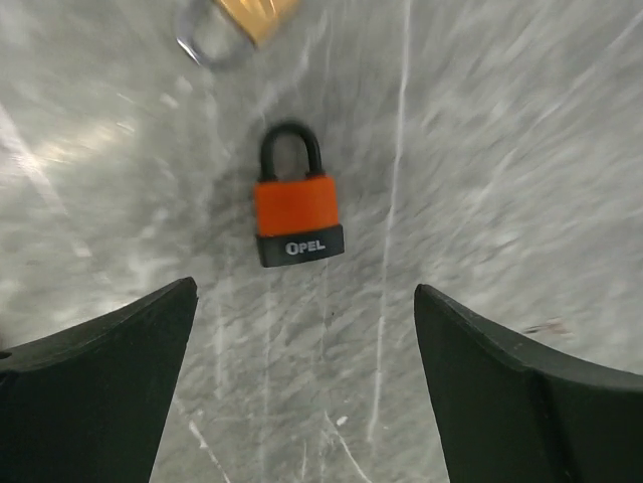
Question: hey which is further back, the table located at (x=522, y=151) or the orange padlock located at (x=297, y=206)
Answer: table

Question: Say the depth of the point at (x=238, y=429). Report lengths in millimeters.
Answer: 250

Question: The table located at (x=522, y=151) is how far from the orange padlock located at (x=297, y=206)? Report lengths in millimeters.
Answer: 164

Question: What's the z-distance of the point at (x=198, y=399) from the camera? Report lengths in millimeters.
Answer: 236

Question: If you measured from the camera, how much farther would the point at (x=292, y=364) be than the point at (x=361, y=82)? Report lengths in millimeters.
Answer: 35

